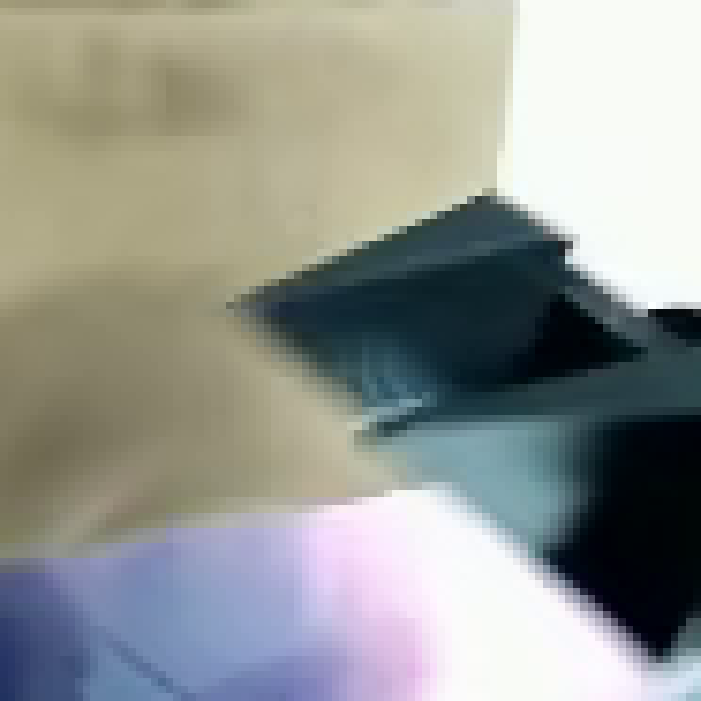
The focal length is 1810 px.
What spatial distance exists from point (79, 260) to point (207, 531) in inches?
3.89

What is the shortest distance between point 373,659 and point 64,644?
0.16 m

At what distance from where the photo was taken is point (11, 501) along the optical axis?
441 millimetres

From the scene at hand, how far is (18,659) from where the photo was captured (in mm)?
456

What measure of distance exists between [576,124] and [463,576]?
16.7cm

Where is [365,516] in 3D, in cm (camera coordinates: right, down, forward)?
(0.5, 5.4, 58.7)

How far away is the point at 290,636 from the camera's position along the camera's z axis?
56.0 cm

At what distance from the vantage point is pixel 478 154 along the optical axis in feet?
1.90

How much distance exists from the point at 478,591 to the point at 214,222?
0.738 ft

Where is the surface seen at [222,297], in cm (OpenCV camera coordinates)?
(-3.5, -1.4, 50.0)

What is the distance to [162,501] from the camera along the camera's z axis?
0.49 m

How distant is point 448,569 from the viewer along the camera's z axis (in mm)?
638

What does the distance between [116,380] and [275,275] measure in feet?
0.23

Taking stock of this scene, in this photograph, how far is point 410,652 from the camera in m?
0.62

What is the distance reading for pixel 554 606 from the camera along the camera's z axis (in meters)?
0.72

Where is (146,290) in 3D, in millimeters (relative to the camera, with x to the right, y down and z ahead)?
(-53, -16, 476)

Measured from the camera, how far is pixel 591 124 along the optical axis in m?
0.68
